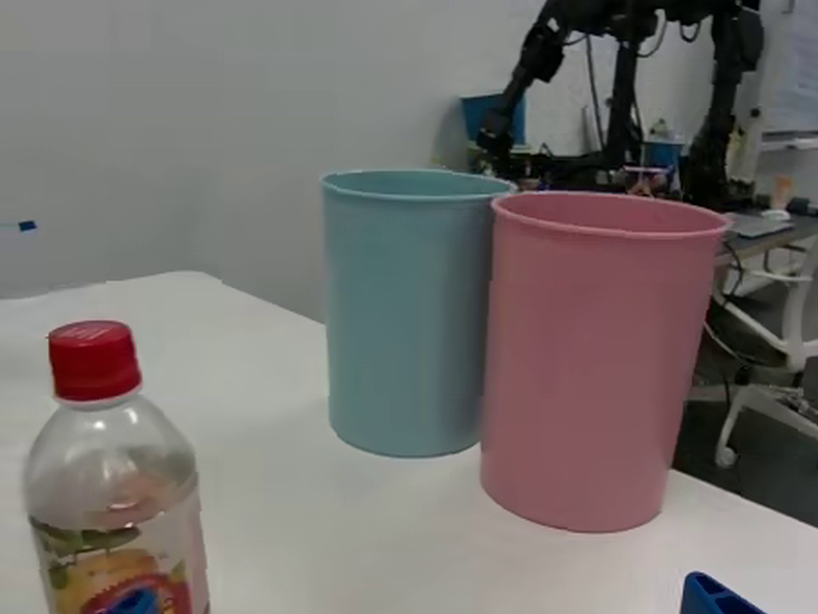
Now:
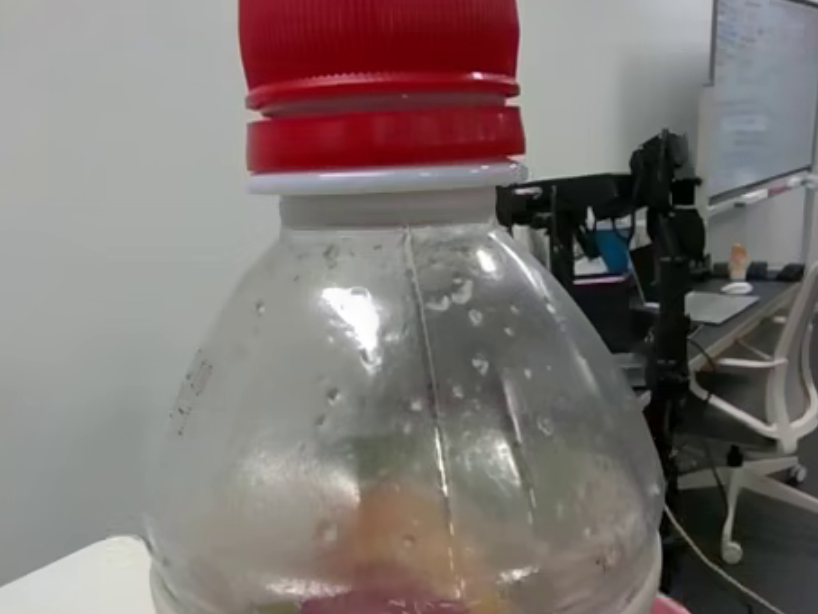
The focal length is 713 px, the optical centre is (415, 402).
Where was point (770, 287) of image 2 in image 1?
[808, 220]
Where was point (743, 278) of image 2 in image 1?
[783, 207]
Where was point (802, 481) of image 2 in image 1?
[803, 411]
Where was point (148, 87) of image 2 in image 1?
out of view
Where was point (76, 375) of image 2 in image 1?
[149, 161]
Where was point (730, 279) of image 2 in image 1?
[770, 207]
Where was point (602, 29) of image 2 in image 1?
out of view
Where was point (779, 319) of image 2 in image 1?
[810, 246]
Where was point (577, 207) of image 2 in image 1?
[651, 3]
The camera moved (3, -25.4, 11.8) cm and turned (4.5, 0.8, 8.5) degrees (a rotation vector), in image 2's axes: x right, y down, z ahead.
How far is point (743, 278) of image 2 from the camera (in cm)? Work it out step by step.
In image 1: (783, 207)
Lens distortion: small
Corrected for the turn = (783, 207) rotated by (-4.5, -0.8, -8.5) degrees = (735, 217)
Shift in y = 217 − 278 = -61 px
Pixels from centre = 217 − 402 = -185 px
Depth = (focal length × move down − pixels from centre × move ahead) / shift = (713 × (-25.4) − (-185) × 11.8) / (-61) = (-18110.2 − (-2183)) / (-61) = -15927.2 / (-61) = 261.1 cm
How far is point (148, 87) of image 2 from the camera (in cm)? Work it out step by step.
In image 1: out of view, so can't triangulate
Estimated depth ≈ 143.1 cm
